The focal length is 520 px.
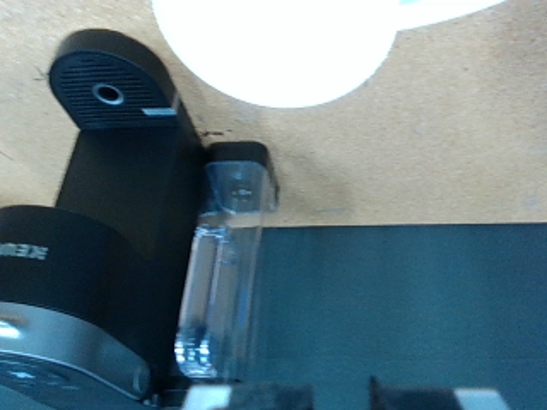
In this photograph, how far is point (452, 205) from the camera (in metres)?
0.71

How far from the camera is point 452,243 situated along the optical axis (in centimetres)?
74.5

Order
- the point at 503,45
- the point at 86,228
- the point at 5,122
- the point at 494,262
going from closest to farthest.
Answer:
the point at 86,228 → the point at 503,45 → the point at 5,122 → the point at 494,262

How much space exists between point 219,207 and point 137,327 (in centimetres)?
19.6

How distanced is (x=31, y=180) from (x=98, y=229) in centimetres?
40.0

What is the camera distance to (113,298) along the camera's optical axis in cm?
41.4

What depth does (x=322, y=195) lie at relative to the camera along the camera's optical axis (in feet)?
2.35

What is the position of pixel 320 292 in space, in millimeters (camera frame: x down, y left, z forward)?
(125, -54, 740)

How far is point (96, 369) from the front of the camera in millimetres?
387

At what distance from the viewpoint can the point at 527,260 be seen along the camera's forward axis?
2.340 ft

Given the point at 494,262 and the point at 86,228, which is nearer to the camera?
the point at 86,228

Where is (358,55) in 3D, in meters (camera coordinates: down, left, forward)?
(-0.049, -0.025, 0.171)

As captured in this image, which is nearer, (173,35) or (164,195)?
(173,35)

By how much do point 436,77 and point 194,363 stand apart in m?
0.36

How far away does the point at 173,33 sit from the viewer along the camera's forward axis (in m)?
0.17

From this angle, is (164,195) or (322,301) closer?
(164,195)

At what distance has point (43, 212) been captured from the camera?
397mm

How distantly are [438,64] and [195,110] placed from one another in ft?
0.86

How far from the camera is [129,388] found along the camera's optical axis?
43.3 cm

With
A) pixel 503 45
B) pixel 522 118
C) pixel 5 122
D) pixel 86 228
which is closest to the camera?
pixel 86 228

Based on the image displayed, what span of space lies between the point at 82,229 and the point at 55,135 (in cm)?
30.0

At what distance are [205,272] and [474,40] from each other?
1.071 ft

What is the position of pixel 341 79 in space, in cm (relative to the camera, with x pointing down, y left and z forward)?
(-4.2, -2.0, 17.7)
